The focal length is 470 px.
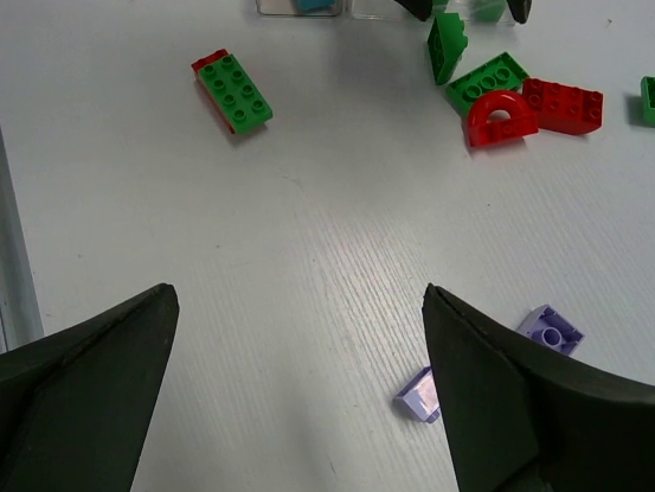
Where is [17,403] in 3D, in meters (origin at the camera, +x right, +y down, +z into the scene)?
(-0.049, 0.025, 0.071)

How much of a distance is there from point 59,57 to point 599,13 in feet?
1.593

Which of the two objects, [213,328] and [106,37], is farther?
[106,37]

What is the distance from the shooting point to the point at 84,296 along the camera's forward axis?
32.9 cm

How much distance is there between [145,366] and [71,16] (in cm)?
41.5

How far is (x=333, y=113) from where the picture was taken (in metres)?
0.384

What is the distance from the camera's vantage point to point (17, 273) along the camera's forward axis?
13.13 inches

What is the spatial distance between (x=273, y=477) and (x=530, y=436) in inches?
10.13

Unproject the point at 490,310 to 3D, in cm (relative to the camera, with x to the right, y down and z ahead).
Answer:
(11.7, 4.6, 33.5)

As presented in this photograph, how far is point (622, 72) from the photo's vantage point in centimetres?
40.4

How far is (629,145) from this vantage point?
38.1 centimetres

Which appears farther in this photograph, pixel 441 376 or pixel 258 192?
pixel 258 192

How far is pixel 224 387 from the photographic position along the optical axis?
0.312m

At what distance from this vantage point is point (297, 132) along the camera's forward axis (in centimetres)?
37.7

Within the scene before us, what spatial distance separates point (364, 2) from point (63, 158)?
28.7 centimetres

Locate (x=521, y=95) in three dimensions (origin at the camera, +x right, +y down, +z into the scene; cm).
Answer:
(15.9, -12.3, 38.0)

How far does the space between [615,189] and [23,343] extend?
45.8 centimetres

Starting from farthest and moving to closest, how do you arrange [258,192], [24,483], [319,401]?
[258,192], [319,401], [24,483]

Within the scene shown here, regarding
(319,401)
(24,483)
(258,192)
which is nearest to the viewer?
(24,483)

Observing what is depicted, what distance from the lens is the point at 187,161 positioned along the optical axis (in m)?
0.366

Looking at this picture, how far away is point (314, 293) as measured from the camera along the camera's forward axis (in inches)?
13.19

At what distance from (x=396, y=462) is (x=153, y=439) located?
16.0 centimetres

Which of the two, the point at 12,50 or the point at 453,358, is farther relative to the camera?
the point at 12,50
